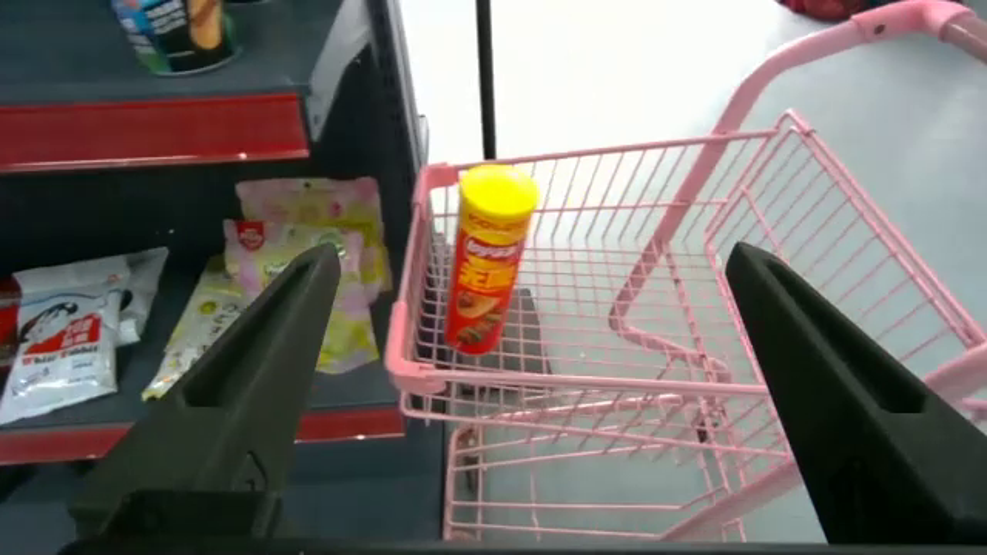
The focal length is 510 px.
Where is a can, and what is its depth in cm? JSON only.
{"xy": [498, 190], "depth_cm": 43.7}
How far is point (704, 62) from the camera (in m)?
2.529
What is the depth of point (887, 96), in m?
2.297
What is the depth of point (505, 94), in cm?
227.2
